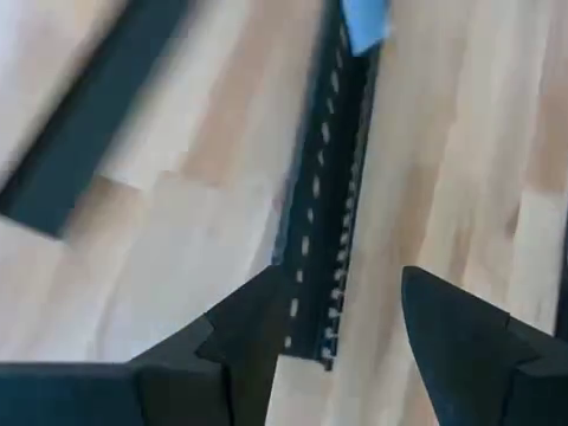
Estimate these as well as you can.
1. The duct at <320, 225>: still ahead of the fingertips after they advance 500 millimeters in the direction they face?
no
